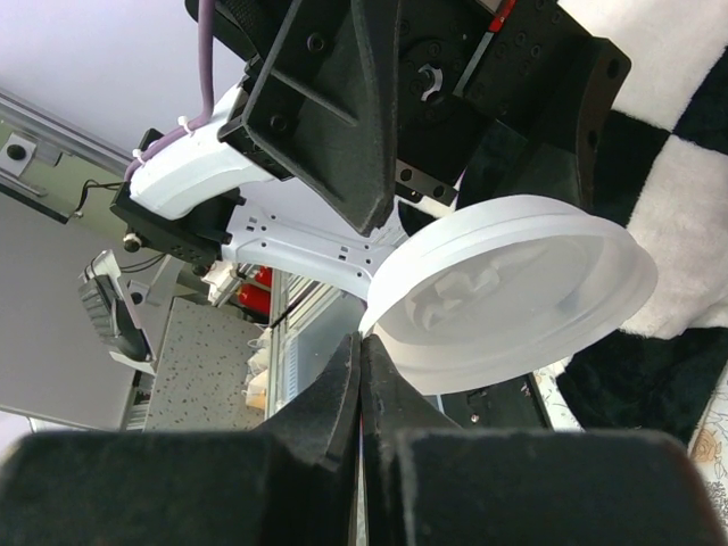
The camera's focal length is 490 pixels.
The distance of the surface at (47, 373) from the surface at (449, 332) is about 1880 mm.
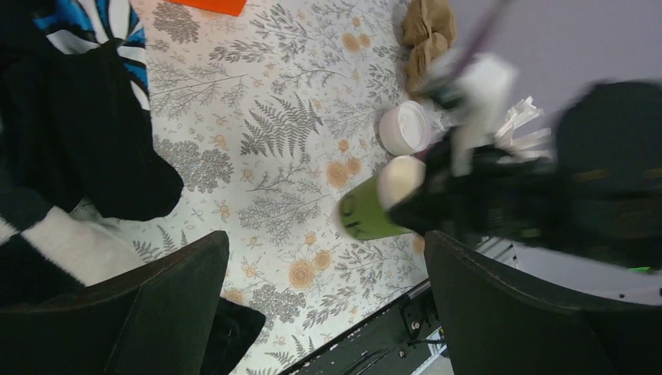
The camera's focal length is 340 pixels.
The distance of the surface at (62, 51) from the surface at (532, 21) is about 786 mm.
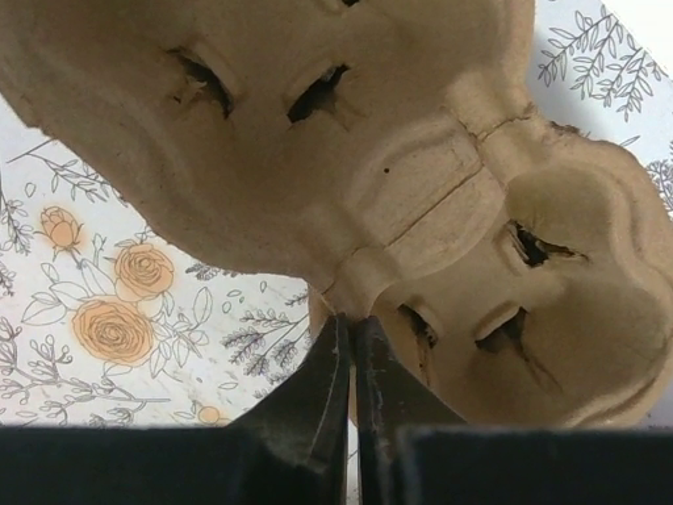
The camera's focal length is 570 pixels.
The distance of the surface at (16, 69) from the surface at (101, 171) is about 23 mm.
